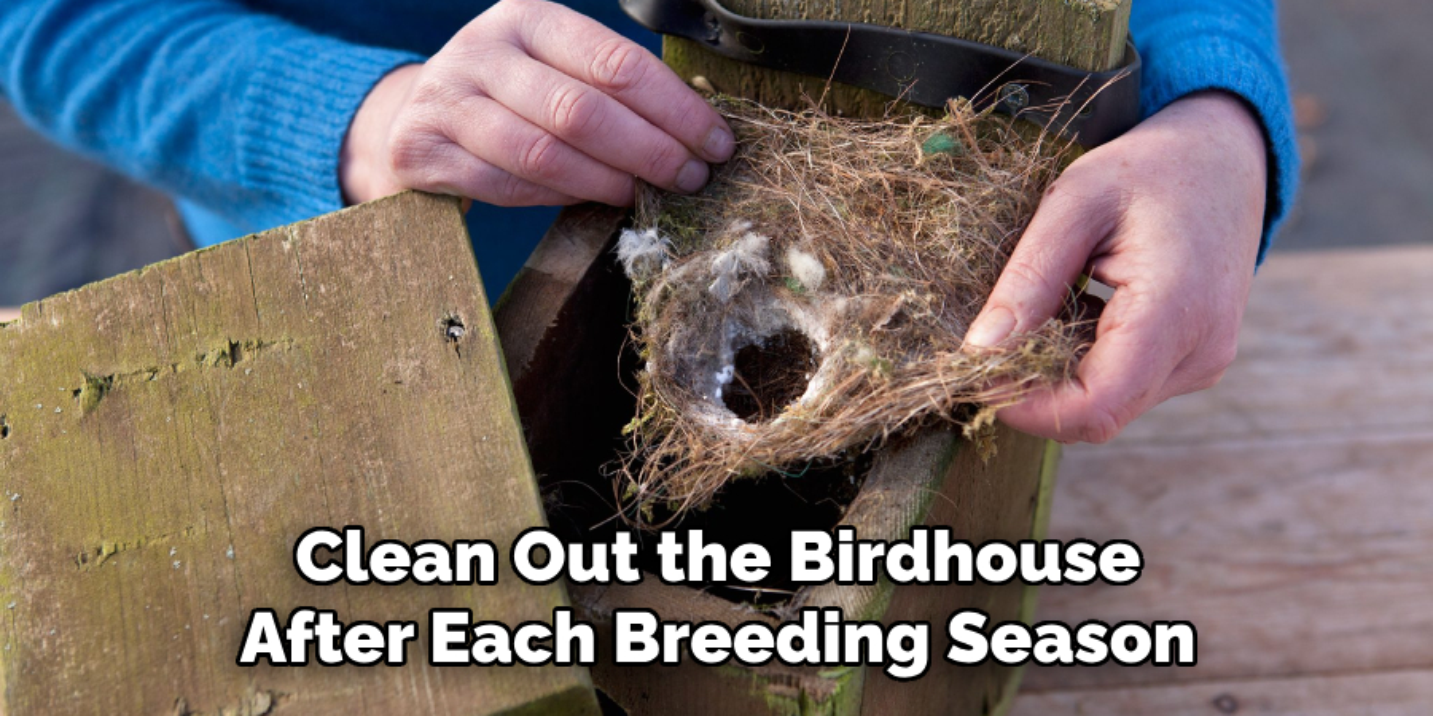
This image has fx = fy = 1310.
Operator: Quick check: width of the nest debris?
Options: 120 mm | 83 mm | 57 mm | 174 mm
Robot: 120 mm
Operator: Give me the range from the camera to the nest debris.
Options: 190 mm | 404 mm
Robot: 404 mm
